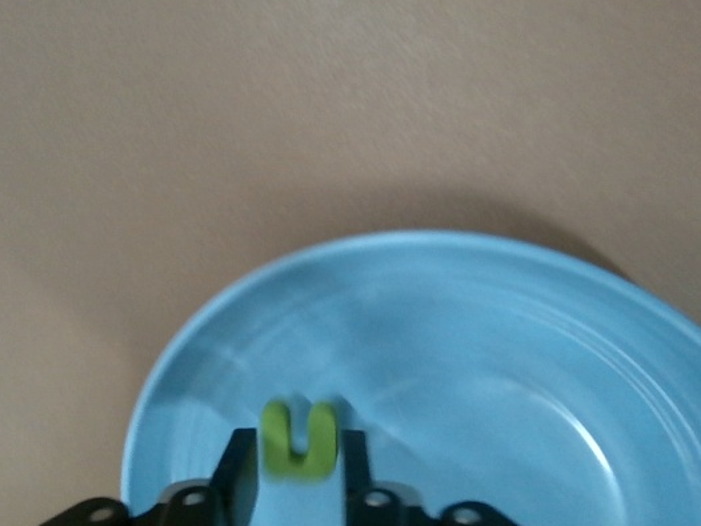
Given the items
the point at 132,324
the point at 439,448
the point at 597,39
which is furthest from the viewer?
the point at 132,324

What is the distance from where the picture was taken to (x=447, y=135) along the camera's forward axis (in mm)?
152

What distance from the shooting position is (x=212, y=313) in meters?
0.15

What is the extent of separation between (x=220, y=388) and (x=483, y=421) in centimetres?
8.5

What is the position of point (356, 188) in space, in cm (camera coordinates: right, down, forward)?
(0.2, -2.3, 16.0)

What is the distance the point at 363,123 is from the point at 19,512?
21.9 cm

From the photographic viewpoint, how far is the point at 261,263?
17.1 centimetres

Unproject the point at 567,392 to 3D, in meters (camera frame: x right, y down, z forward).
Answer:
(0.062, 0.037, 0.149)

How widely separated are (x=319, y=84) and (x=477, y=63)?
0.05m

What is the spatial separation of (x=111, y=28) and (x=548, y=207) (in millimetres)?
149

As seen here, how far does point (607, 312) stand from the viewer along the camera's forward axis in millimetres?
135

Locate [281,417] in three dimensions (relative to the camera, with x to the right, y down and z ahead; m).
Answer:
(-0.021, 0.047, 0.155)

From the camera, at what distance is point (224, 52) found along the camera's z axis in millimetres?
162

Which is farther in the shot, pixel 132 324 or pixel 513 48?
pixel 132 324

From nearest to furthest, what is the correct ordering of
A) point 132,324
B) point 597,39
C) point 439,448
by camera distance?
point 597,39
point 439,448
point 132,324

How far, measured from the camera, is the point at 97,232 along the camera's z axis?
0.598ft

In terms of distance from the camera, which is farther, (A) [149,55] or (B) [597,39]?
(A) [149,55]

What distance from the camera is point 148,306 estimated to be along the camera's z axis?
7.19 inches

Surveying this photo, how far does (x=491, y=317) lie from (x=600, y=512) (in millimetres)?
68

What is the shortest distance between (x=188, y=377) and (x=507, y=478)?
10.5 centimetres

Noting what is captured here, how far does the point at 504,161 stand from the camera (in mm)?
150

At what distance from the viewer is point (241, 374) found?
6.60 inches

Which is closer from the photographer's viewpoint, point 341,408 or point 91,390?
point 341,408
